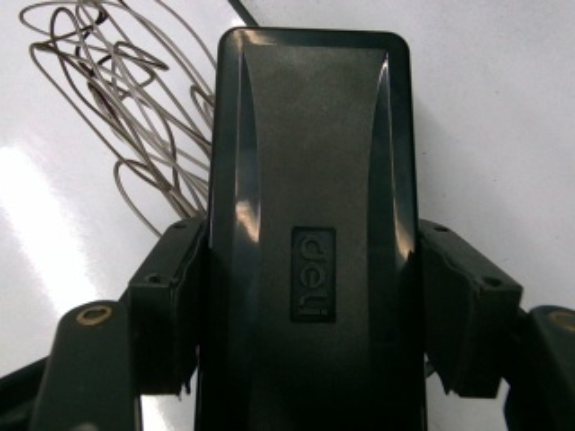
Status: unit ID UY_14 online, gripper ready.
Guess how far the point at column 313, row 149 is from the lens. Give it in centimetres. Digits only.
8.3

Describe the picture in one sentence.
A gripper holds a block-shaped object marked "deli" above a shiny surface, with a tangle of thin wire to the left.

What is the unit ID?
UY_14

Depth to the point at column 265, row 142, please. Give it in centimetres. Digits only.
8.2

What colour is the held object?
Black

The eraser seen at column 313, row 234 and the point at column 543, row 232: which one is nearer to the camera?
eraser seen at column 313, row 234

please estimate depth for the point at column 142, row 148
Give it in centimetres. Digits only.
12.2

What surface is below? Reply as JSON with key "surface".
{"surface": "smooth, shiny white surface"}

